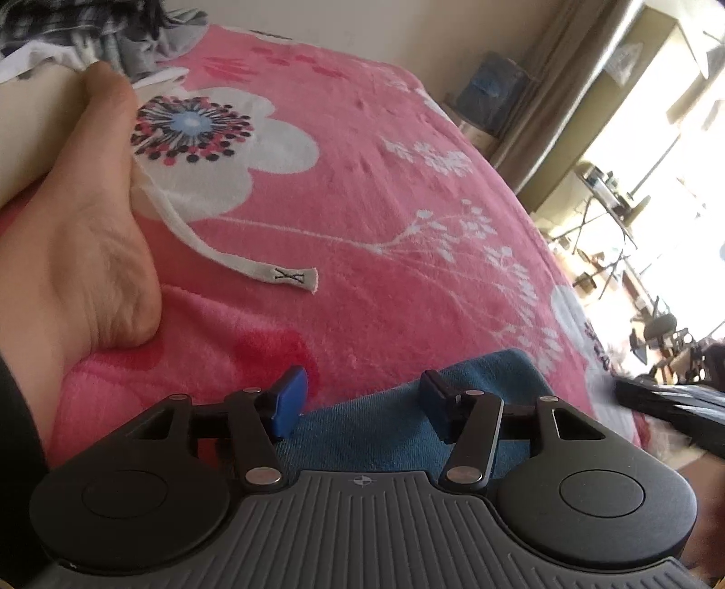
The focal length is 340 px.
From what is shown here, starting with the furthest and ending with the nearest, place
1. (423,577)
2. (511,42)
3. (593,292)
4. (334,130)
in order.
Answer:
(593,292) → (511,42) → (334,130) → (423,577)

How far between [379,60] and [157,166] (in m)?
1.530

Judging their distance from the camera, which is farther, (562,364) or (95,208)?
(562,364)

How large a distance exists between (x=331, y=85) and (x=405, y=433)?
523 mm

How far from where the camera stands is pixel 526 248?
14.39 inches

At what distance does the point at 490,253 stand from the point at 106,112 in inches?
13.47

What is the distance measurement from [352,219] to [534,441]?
216mm

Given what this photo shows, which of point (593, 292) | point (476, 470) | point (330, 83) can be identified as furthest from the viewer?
point (593, 292)

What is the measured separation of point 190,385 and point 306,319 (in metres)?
0.074

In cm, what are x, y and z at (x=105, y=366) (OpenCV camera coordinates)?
(-13.0, 3.5, 13.3)

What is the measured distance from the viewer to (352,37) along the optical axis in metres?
1.216

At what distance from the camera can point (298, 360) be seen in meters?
0.173

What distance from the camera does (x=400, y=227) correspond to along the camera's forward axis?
0.914ft

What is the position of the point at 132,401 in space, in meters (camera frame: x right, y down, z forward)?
(-0.111, 0.050, 0.131)

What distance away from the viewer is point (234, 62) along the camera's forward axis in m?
0.402

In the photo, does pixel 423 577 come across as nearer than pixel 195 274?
Yes

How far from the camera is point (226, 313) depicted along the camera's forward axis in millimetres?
176

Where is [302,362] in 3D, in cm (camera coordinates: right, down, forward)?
(-3.2, 3.4, 17.4)

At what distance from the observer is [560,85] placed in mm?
1133

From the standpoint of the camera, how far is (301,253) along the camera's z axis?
0.219 m

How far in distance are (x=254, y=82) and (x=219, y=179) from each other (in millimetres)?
246

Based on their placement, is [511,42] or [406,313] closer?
[406,313]

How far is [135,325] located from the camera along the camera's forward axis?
14.3 centimetres
